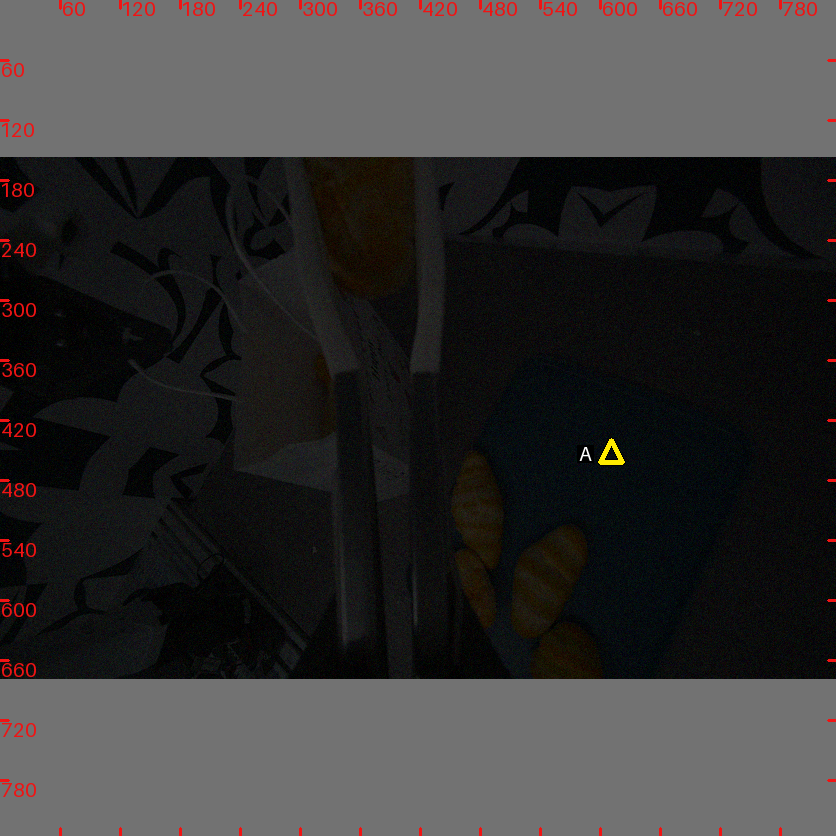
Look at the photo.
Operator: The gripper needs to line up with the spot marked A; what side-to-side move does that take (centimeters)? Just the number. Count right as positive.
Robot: 27.5
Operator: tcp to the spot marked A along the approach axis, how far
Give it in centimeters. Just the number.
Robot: 25.3
